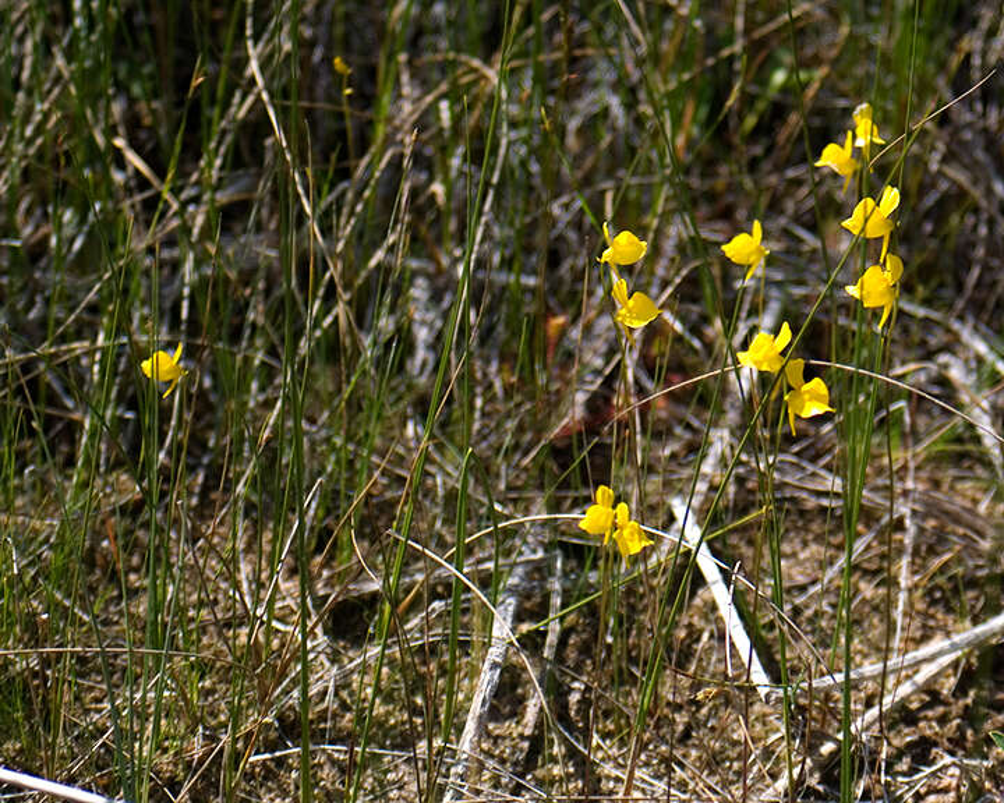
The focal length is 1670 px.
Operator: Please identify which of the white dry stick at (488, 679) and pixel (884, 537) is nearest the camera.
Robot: The white dry stick at (488, 679)
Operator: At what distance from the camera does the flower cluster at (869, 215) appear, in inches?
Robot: Approximately 22.1 inches
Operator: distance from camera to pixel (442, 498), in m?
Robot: Approximately 0.806 metres
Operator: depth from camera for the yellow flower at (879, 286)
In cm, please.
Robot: Approximately 56.7 centimetres
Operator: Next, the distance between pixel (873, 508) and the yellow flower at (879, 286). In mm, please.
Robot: Approximately 300 millimetres
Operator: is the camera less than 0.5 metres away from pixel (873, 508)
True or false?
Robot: False
